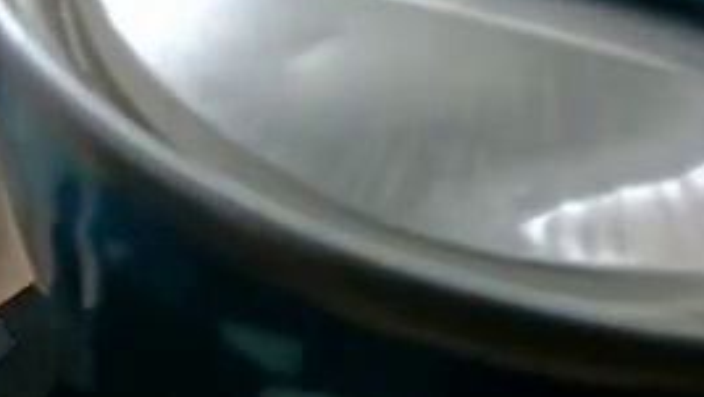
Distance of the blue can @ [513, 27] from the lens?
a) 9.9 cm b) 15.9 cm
a
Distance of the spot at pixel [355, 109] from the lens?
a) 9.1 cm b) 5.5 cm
a
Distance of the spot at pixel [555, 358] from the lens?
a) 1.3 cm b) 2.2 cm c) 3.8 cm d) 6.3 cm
d
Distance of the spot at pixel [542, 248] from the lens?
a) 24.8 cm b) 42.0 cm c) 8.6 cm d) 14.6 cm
c
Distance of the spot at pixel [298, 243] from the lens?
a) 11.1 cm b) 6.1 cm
b
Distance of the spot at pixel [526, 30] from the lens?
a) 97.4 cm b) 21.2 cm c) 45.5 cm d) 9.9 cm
d
